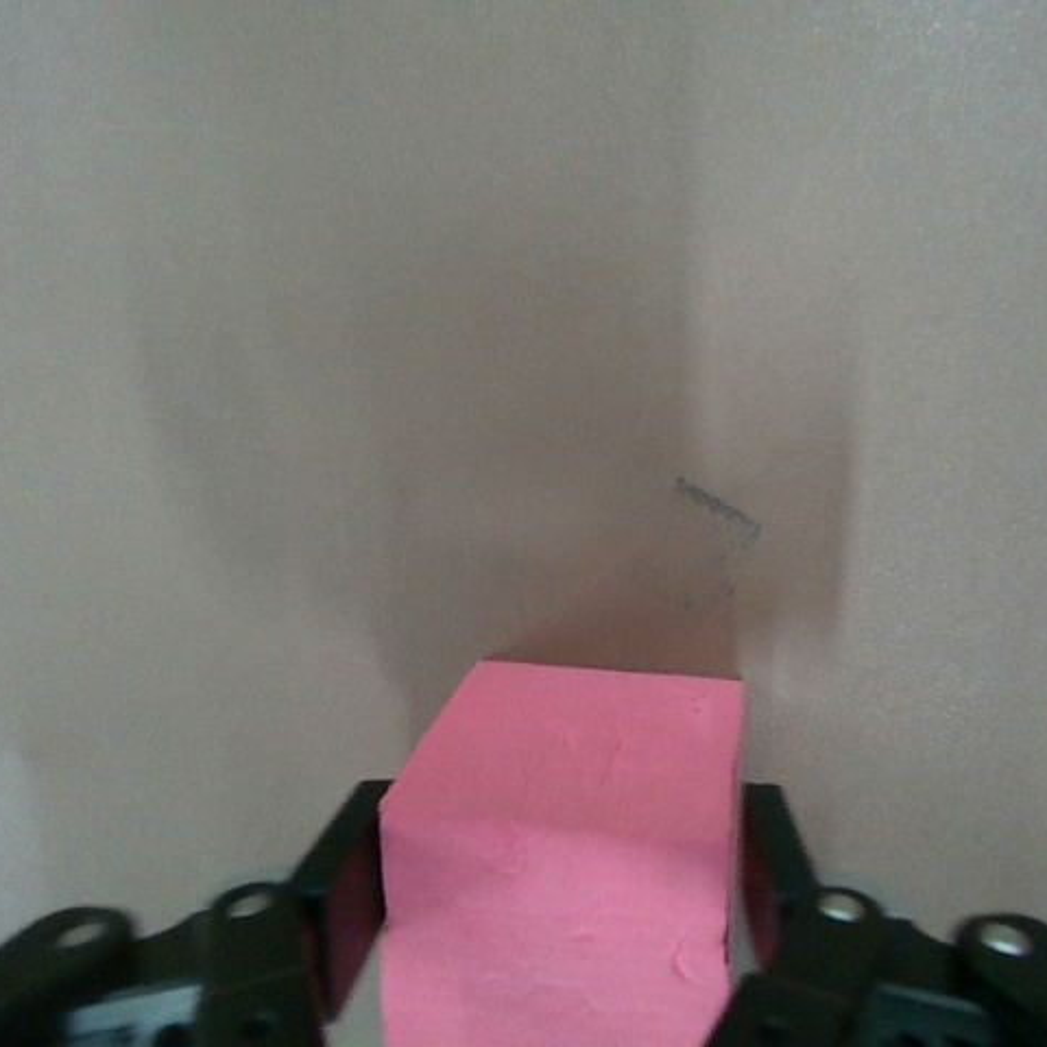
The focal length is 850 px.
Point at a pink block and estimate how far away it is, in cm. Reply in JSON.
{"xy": [559, 819], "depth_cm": 13.1}
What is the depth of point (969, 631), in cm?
17.2
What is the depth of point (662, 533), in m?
0.175
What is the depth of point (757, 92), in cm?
15.3
